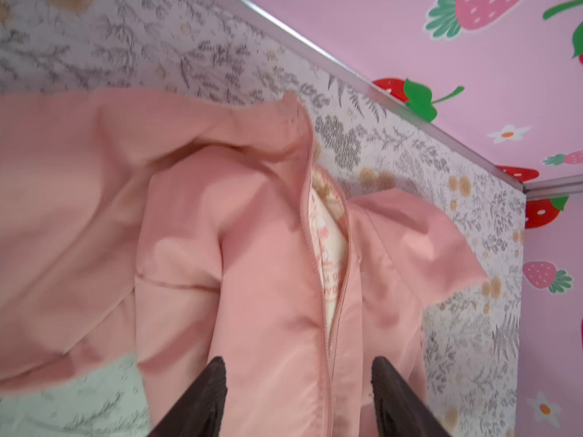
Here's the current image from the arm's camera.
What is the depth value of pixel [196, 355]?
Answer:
7.7 inches.
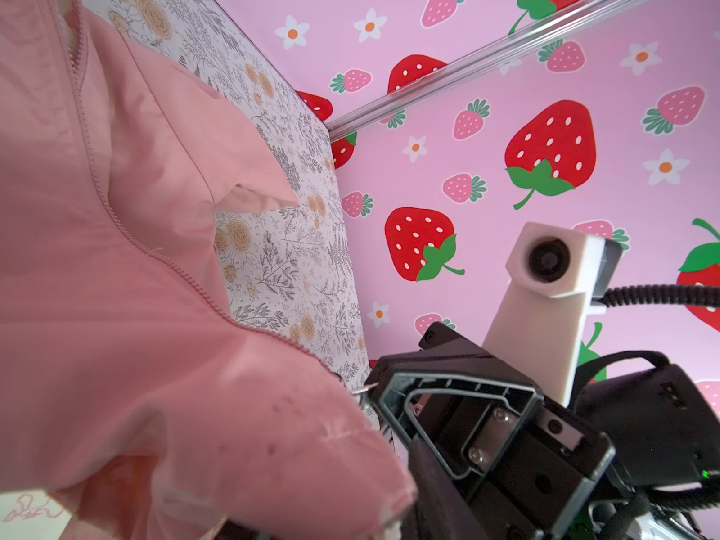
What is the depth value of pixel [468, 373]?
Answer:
5.1 inches.
